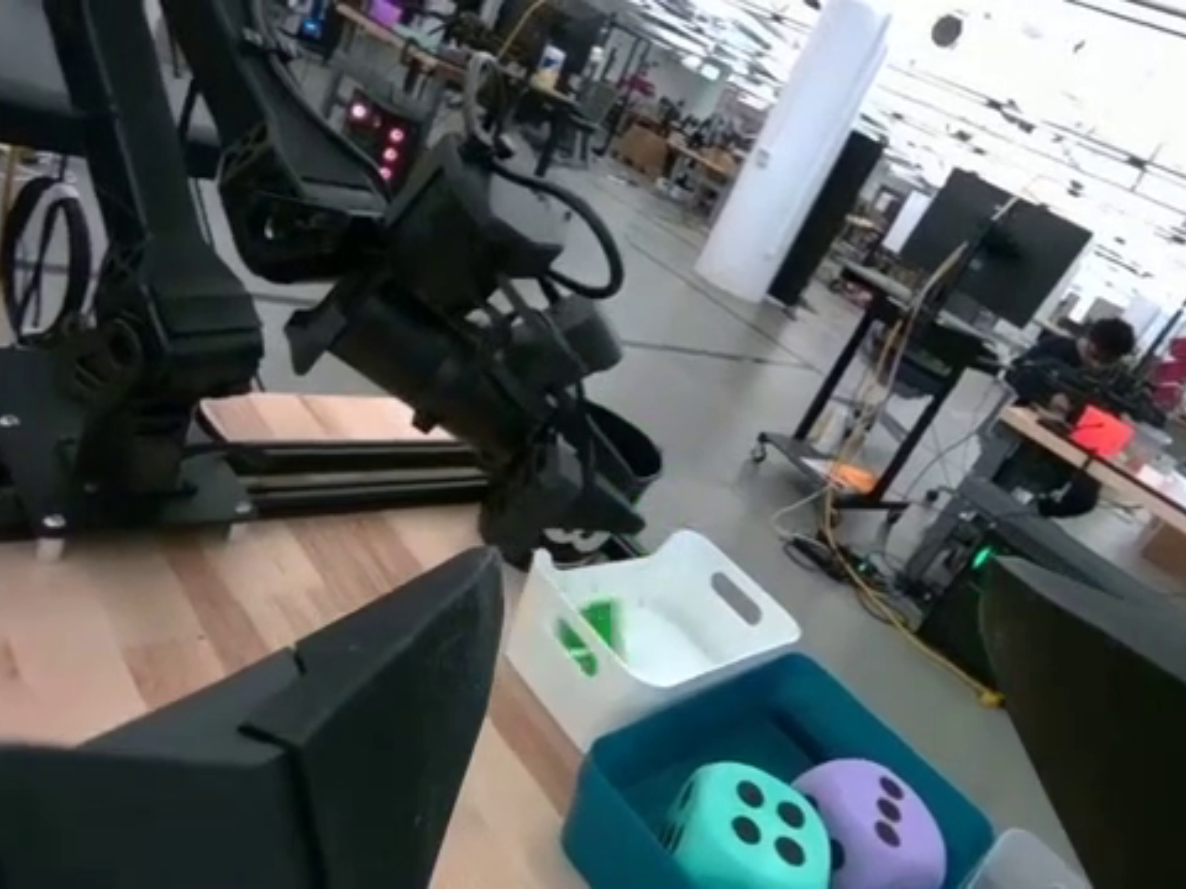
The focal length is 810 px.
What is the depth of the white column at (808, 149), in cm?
563.8
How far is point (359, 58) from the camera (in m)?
5.34
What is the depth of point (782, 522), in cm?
337.3
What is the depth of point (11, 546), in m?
0.46
